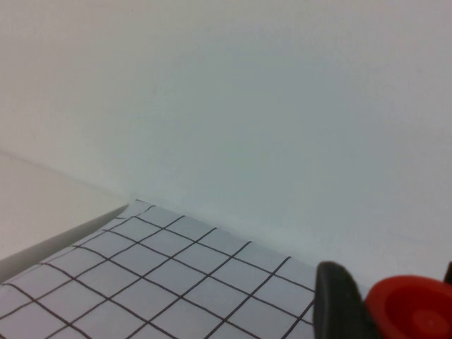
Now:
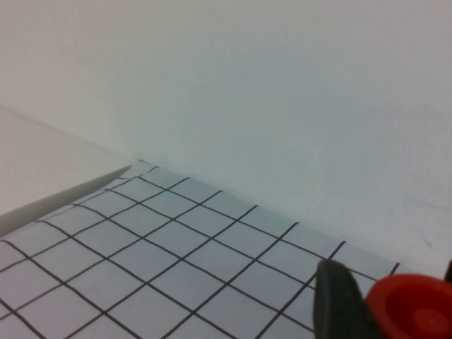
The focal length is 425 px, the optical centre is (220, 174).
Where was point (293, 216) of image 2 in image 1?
[284, 251]
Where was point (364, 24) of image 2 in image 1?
[341, 76]
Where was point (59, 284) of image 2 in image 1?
[65, 325]
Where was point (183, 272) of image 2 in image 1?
[183, 310]
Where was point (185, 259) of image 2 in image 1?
[184, 297]
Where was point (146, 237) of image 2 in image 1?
[146, 276]
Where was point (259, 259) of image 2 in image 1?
[254, 295]
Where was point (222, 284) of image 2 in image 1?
[220, 320]
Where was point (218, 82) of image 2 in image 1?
[210, 127]
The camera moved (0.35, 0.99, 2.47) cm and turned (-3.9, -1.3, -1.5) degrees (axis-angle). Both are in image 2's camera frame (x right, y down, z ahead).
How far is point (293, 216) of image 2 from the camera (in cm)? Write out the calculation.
Match in image 1: (284, 251)
Lens distortion: small
Without the rotation = (284, 251) rotated by (3.9, 1.3, 1.5) degrees = (292, 223)
Shift in y = 223 − 216 = 7 px, too small to triangulate
Depth ≈ 40.4 cm
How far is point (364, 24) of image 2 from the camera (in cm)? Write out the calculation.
Match in image 1: (341, 76)
Lens distortion: small
Without the rotation = (341, 76) rotated by (3.9, 1.3, 1.5) degrees = (357, 48)
Shift in y = 48 − 24 = 24 px
Pixels from centre = 48 − 174 = -126 px
Depth = (focal length × move down − pixels from centre × move ahead) / shift = (425 × 0.99 − (-126) × 2.47) / 24 = (420.75 − (-311.22)) / 24 = 731.97 / 24 = 30.5 cm
